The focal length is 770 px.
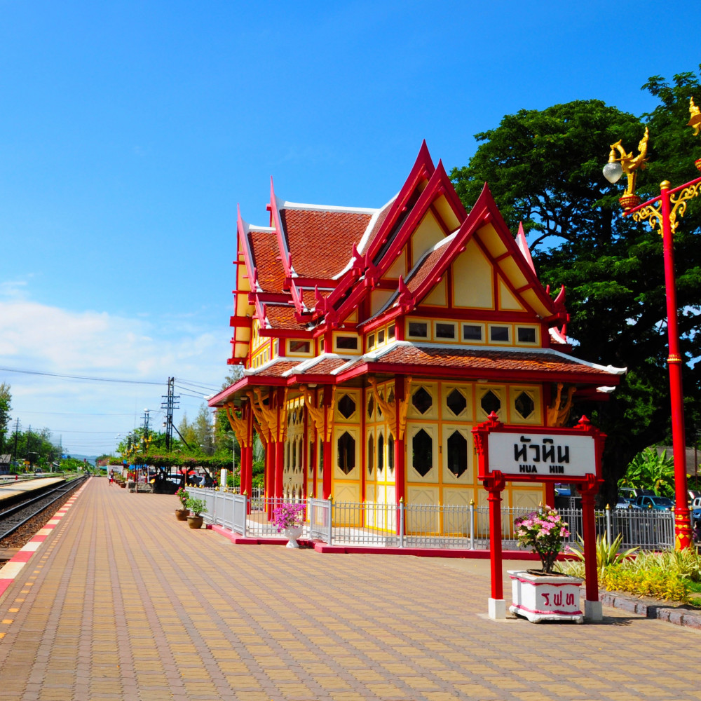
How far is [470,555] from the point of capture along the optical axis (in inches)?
695

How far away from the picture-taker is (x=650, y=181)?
27.5m

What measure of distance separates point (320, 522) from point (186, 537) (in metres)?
4.09

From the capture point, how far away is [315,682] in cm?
658

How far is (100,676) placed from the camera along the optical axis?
656 centimetres

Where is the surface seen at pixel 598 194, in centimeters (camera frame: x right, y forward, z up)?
(1018, 3142, 641)

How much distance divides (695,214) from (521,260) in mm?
9220

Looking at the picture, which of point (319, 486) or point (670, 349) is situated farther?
point (319, 486)

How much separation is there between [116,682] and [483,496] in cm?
1407

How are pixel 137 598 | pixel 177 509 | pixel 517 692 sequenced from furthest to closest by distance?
pixel 177 509 → pixel 137 598 → pixel 517 692

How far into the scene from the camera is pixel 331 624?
30.3ft

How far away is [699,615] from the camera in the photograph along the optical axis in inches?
388

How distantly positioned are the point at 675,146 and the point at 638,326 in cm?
676

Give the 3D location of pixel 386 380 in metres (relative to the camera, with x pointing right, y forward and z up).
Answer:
(0.95, 20.09, -0.80)

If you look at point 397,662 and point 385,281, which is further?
point 385,281

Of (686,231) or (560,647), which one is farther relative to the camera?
(686,231)

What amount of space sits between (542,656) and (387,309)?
13.9m

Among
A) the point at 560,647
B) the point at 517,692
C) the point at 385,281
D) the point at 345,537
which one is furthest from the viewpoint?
the point at 385,281

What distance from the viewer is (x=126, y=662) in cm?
705

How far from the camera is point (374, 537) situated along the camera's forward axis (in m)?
18.5

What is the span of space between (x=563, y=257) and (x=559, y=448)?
68.4ft

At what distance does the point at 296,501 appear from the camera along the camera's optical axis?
2138cm

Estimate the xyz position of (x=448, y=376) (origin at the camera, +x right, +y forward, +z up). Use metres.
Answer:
(2.45, 19.05, -0.65)
